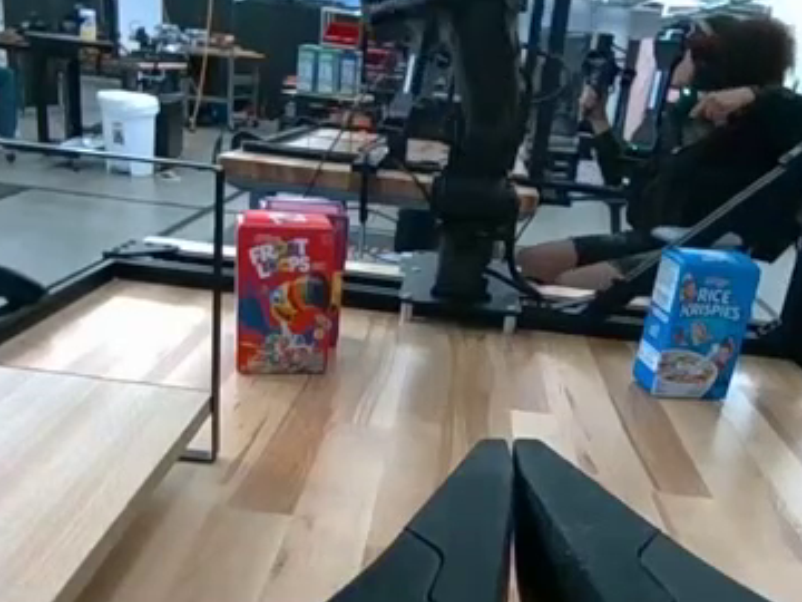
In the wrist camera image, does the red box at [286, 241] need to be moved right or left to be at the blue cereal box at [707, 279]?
right
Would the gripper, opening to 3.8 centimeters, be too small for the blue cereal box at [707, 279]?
Yep.
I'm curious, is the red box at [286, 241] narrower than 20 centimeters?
Yep.
